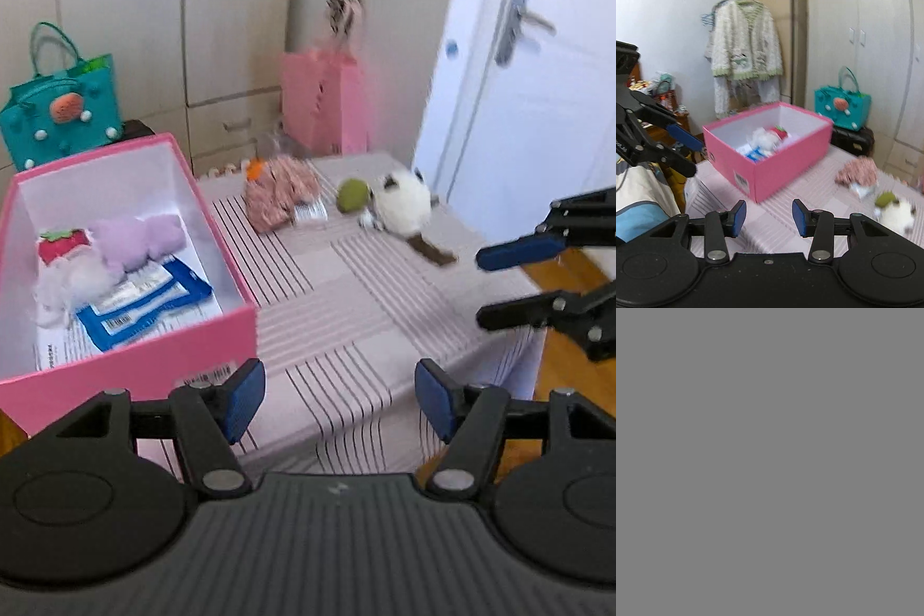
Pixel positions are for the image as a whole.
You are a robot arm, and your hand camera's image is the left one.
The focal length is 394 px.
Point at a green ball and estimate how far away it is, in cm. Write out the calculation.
Pixel: (353, 195)
Opposite edges: (353, 177), (353, 214)
Apparent size = 214 - 177 = 37 px
Actual size ~ 4.9 cm
Distance from the camera = focal length * actual size / apparent size = 394 * 4.9 / 37 = 52.2 cm
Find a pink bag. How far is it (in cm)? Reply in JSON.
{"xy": [324, 104], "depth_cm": 94.0}
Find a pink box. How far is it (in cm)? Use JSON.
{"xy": [130, 366], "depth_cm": 22.3}
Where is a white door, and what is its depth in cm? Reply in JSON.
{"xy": [541, 82], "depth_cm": 83.9}
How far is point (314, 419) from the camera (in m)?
0.31
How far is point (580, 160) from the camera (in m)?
1.18
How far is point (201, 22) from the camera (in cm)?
91.6
